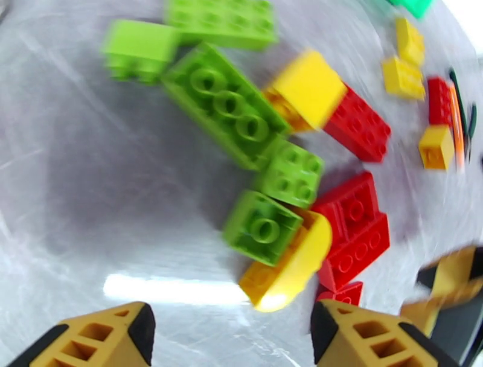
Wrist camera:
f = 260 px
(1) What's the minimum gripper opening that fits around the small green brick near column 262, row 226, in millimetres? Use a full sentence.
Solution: A grasp on the small green brick near column 262, row 226 requires a jaw opening of about 36 mm.
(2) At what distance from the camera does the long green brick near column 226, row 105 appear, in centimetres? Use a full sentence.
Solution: The z-distance from the camera to the long green brick near column 226, row 105 is 12.4 cm.
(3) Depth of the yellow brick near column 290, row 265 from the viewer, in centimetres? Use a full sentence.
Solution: The depth of the yellow brick near column 290, row 265 is 12.9 cm.
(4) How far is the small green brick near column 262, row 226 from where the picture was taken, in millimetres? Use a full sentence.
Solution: Along the camera's viewing axis, the small green brick near column 262, row 226 is 136 mm out.
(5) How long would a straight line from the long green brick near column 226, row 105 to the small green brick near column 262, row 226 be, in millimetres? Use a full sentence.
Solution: The long green brick near column 226, row 105 and the small green brick near column 262, row 226 sit about 66 mm from each other.
